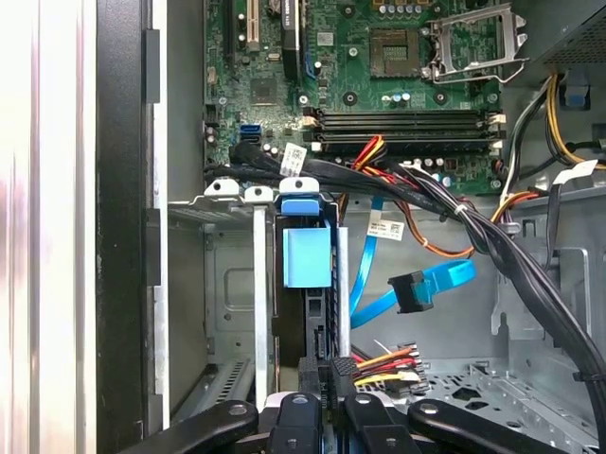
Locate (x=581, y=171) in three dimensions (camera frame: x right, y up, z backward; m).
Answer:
(0.170, 0.036, -0.224)

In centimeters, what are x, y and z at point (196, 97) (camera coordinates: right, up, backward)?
(-7.9, 10.1, -28.5)

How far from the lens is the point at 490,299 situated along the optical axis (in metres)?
0.320

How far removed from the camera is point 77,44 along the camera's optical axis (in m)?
0.329

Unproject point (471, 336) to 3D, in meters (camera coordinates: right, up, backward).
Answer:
(0.146, -0.090, -0.319)

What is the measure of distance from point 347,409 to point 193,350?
182 millimetres

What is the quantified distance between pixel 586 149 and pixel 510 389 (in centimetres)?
21.0

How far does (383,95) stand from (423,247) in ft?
0.434

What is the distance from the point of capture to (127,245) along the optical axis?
0.487 feet

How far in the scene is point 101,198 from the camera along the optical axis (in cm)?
14.9

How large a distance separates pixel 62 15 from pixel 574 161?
441 mm

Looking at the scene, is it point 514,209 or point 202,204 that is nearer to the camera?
point 202,204

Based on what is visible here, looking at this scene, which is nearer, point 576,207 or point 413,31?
point 576,207

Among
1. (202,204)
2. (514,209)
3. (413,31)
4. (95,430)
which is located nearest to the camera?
(95,430)

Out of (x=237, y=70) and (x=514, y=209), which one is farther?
(x=237, y=70)

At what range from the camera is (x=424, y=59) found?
0.310m

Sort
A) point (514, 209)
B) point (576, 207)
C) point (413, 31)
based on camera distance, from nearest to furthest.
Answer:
point (576, 207) < point (514, 209) < point (413, 31)

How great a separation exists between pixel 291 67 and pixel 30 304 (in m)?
0.296

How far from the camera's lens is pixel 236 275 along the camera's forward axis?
12.53 inches

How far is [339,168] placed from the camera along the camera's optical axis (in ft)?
0.760

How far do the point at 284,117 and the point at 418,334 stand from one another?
8.43 inches

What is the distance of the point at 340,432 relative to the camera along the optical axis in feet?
0.386

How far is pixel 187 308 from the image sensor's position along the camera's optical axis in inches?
10.32
